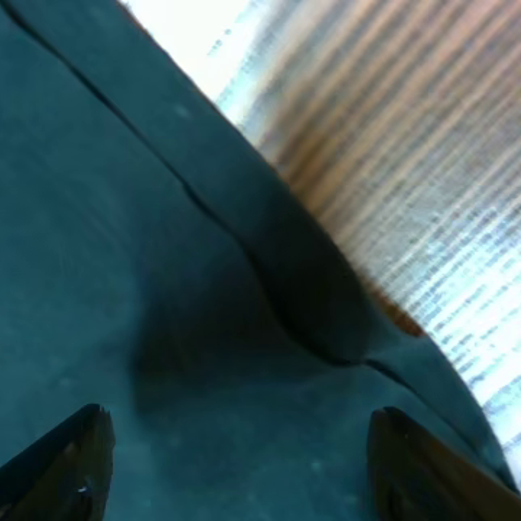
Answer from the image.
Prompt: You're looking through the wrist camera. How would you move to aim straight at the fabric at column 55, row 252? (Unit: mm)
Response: left 45 and up 25

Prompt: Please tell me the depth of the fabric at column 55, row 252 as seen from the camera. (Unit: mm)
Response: 115

